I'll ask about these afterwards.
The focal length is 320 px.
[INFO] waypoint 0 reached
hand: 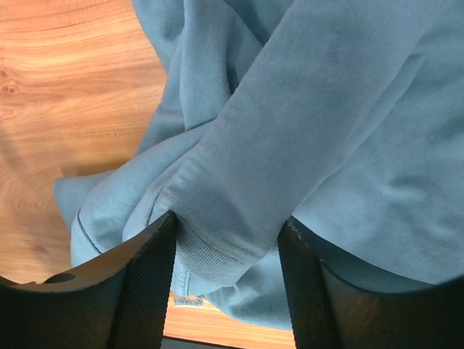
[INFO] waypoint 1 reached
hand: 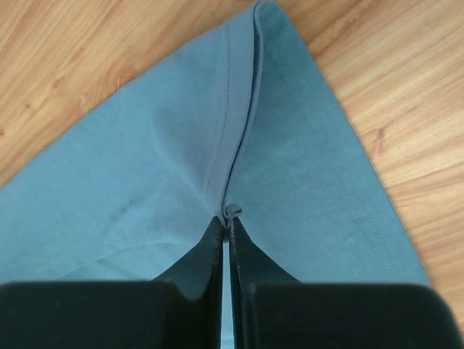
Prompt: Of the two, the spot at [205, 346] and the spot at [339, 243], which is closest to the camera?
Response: Out of the spot at [205, 346] and the spot at [339, 243], closest to the camera is the spot at [205, 346].

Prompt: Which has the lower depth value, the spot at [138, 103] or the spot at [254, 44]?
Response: Of the spot at [138, 103] and the spot at [254, 44], nearest the camera position is the spot at [254, 44].

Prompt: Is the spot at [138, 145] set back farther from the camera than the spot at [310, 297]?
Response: yes

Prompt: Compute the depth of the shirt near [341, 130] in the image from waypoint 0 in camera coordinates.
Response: Seen from the camera, the shirt near [341, 130] in the image from waypoint 0 lies at a depth of 13.4 centimetres.

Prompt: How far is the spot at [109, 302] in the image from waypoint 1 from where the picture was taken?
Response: The range from the camera to the spot at [109, 302] in the image from waypoint 1 is 3.3 centimetres.

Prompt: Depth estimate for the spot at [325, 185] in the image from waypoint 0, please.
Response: As far as I can tell, the spot at [325, 185] in the image from waypoint 0 is 17.2 centimetres from the camera.

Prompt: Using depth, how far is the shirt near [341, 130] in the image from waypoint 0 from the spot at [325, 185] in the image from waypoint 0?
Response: The segment joining the shirt near [341, 130] in the image from waypoint 0 and the spot at [325, 185] in the image from waypoint 0 has a length of 4.5 centimetres.

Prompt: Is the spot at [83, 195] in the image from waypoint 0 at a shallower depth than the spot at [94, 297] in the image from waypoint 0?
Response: no

